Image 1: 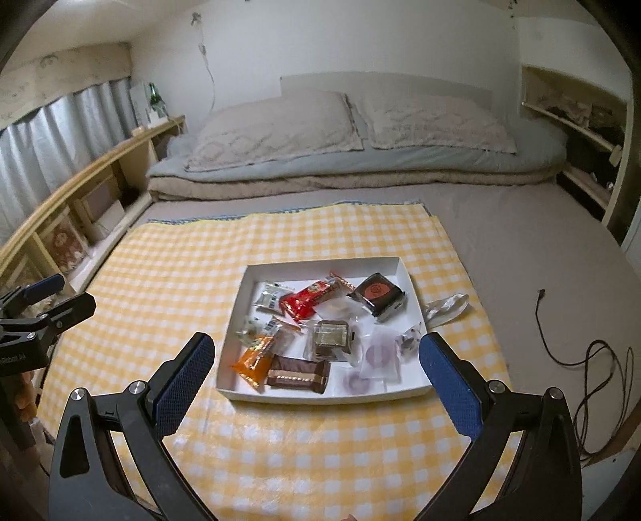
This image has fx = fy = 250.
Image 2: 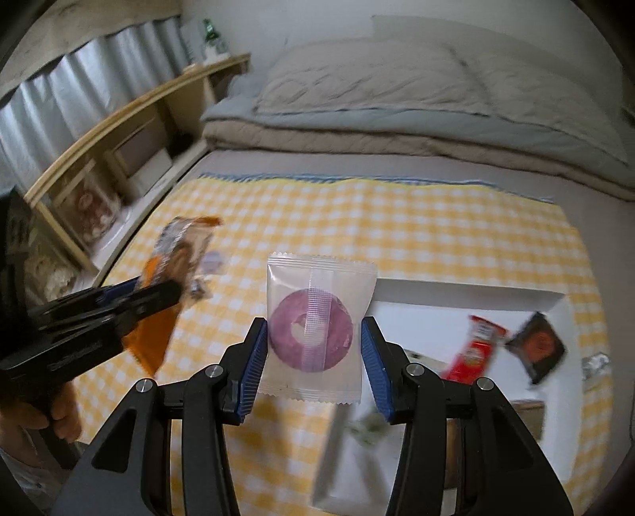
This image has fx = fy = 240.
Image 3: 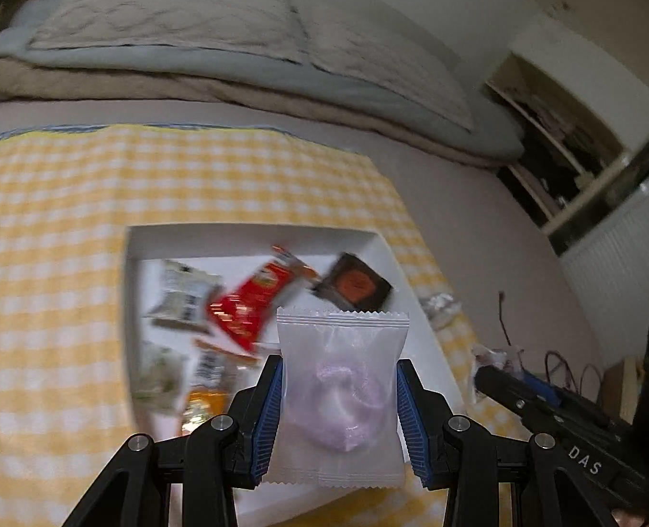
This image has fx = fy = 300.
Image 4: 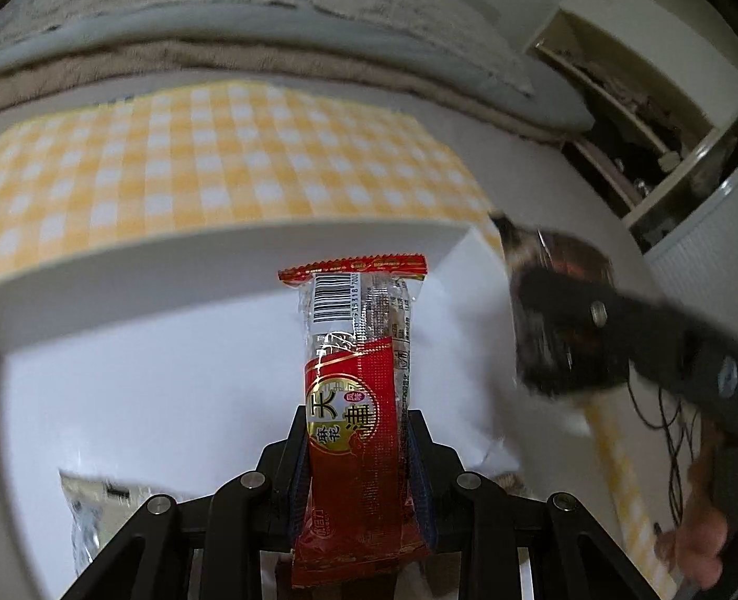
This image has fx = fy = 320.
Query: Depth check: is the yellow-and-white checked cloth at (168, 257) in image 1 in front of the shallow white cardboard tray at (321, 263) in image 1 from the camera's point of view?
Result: no
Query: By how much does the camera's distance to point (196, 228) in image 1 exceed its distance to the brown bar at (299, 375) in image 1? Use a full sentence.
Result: The extra depth of point (196, 228) in image 1 over the brown bar at (299, 375) in image 1 is 14.0 inches.
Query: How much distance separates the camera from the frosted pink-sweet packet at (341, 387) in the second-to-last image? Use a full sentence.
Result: The estimated depth of the frosted pink-sweet packet at (341, 387) in the second-to-last image from the camera is 4.3 inches.
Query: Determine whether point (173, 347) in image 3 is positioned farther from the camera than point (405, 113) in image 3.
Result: no
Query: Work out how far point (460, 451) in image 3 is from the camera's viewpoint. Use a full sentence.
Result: Point (460, 451) in image 3 sits 2.4 inches from the camera.
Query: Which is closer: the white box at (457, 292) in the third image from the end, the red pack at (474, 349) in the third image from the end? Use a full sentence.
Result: Between the white box at (457, 292) in the third image from the end and the red pack at (474, 349) in the third image from the end, the lens is nearest to the red pack.
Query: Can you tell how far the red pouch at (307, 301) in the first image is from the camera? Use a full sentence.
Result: Along the camera's viewing axis, the red pouch at (307, 301) in the first image is 17.5 inches out.
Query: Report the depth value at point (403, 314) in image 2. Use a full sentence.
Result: Point (403, 314) in image 2 lies at roughly 11.8 inches from the camera.
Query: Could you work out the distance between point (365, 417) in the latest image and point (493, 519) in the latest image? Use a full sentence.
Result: As the crow flies, point (365, 417) in the latest image to point (493, 519) in the latest image is 2.0 inches.
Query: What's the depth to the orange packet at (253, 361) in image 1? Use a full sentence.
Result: The depth at the orange packet at (253, 361) in image 1 is 14.1 inches.
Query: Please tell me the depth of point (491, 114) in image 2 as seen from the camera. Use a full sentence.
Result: The distance from the camera to point (491, 114) in image 2 comes out to 17.7 inches.
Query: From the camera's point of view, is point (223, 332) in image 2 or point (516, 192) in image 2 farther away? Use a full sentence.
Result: Given point (516, 192) in image 2 and point (223, 332) in image 2, the farther one from the lens is point (516, 192) in image 2.
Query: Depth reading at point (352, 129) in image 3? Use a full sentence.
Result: Point (352, 129) in image 3 sits 24.9 inches from the camera.
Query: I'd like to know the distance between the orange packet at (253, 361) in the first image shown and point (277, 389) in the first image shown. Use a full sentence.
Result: The orange packet at (253, 361) in the first image shown and point (277, 389) in the first image shown are 2.3 inches apart.
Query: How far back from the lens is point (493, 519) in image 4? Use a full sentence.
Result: The range from the camera to point (493, 519) in image 4 is 2.3 inches.
